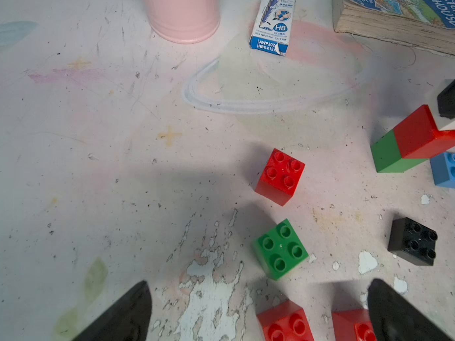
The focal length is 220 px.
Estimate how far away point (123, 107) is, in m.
0.244
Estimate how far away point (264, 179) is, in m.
0.192
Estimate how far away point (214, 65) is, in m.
0.278
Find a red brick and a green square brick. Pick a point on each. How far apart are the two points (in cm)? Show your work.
Red brick: pixel (422, 141), depth: about 19.2 cm
Green square brick: pixel (390, 162), depth: about 23.1 cm
Offset across the image: about 1.9 cm
Depth offset = 23.1 - 19.2 = 3.9 cm
Distance = sqrt(offset across the image^2 + depth offset^2) = sqrt(1.9^2 + 3.9^2) = 4.3 cm
